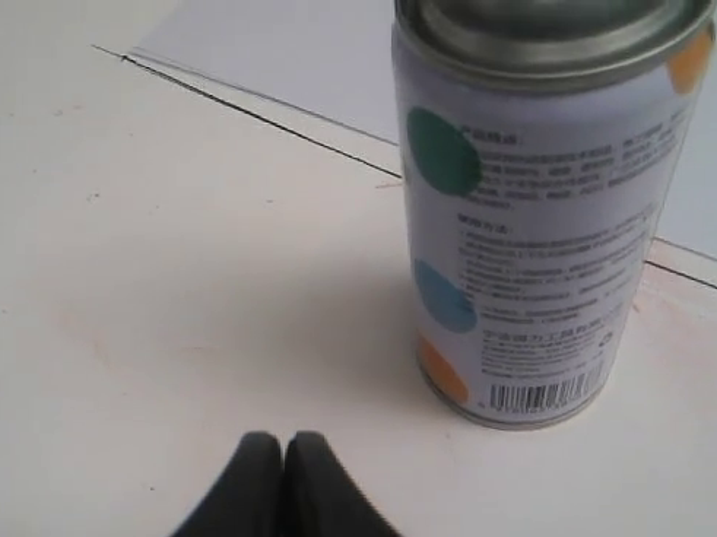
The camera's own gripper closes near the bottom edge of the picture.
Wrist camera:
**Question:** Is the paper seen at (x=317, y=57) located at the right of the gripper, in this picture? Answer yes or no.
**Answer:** Yes

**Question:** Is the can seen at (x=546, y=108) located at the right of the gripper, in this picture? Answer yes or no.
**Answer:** Yes

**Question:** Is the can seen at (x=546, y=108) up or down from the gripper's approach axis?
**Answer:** up

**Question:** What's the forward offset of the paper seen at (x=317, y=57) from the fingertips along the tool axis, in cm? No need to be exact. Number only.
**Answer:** 27

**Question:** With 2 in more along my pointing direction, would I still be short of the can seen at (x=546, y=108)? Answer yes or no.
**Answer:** No

